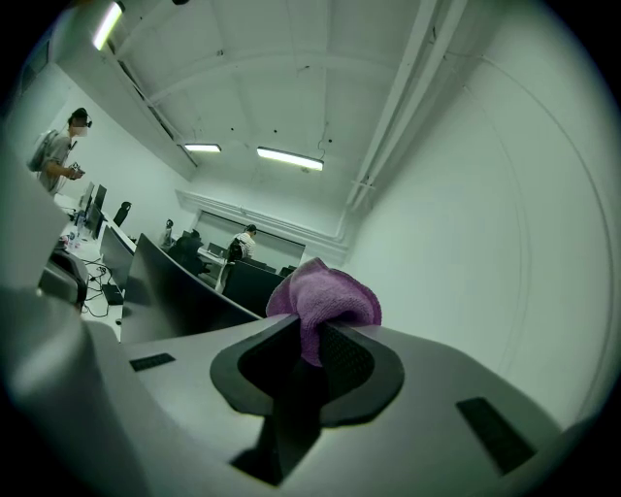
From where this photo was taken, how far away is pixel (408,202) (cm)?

about 132.1 cm

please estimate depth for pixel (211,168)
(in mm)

about 4075 mm

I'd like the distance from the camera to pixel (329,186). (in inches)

about 136.5 in

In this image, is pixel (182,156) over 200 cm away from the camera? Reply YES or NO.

YES

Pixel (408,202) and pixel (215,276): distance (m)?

about 4.095 m

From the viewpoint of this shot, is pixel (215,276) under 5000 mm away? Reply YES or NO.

YES

